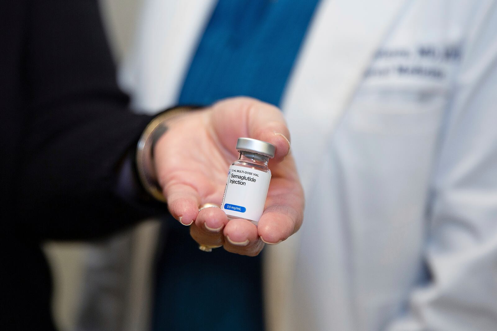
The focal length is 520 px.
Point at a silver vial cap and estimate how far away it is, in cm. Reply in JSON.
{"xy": [256, 146], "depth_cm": 25.4}
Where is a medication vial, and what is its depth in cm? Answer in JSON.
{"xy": [248, 181], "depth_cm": 25.7}
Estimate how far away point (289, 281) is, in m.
0.372
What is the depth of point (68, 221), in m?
0.373
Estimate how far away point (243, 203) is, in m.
0.257
